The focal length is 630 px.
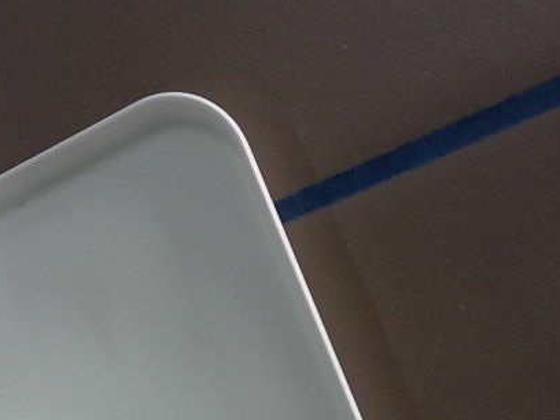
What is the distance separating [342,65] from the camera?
248mm

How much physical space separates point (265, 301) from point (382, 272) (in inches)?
1.86

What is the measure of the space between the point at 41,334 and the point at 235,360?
0.09 meters

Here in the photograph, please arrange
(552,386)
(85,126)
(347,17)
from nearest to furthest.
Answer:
(552,386), (347,17), (85,126)

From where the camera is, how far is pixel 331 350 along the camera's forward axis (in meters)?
0.24

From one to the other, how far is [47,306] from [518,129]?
20.5cm

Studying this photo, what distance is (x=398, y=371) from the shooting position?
240mm

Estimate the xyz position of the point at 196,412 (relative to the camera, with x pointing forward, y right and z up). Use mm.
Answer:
(257, -34, -83)

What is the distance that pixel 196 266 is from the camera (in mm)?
259

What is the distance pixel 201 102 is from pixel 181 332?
0.312 feet

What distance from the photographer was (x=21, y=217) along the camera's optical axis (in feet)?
0.92

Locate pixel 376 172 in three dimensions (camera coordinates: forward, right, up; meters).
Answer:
(0.244, 0.037, 0.014)

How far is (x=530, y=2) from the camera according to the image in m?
0.23

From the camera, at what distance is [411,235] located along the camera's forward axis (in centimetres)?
24.1

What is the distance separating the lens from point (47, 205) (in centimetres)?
27.6

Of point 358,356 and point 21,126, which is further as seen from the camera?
point 21,126

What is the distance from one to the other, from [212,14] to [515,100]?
0.12m

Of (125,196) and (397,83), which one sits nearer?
(397,83)

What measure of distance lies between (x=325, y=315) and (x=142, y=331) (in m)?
0.08

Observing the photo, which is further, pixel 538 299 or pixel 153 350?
pixel 153 350

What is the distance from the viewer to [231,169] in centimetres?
25.7

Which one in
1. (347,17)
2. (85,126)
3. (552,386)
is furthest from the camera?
(85,126)

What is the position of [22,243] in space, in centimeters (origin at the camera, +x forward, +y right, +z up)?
(27.9, -11.5, -1.5)
